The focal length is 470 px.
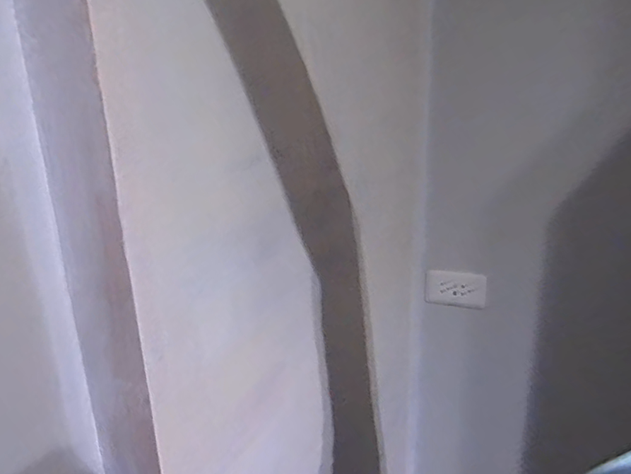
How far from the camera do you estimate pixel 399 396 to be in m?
1.087

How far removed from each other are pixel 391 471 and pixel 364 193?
2.160 ft

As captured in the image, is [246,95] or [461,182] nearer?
[246,95]

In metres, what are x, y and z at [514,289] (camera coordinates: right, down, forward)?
(0.388, 0.102, 0.917)

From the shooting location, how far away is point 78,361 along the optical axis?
0.303m

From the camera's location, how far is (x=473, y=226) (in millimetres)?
904

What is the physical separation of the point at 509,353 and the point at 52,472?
0.887 metres

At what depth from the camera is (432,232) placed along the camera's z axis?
949mm

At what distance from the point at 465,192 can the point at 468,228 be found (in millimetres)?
78

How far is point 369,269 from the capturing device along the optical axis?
1.016 meters

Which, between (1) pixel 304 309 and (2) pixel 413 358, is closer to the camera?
(1) pixel 304 309

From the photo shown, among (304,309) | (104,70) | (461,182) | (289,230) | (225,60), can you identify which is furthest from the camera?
(461,182)

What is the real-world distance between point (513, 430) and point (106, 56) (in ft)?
3.505

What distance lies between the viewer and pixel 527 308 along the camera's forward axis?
918 millimetres

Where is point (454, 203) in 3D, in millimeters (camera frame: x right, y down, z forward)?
(265, -64, 898)

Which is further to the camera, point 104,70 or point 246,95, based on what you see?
point 246,95

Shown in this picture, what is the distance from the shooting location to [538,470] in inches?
39.46

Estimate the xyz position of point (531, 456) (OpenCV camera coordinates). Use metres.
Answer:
(0.461, 0.469, 1.008)

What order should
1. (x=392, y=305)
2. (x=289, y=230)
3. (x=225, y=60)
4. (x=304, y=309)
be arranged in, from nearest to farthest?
1. (x=225, y=60)
2. (x=289, y=230)
3. (x=304, y=309)
4. (x=392, y=305)

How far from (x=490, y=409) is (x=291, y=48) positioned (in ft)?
2.983

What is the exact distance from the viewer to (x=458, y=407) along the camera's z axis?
1054 mm

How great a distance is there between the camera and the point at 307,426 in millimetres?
534

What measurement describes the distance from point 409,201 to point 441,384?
0.427 meters
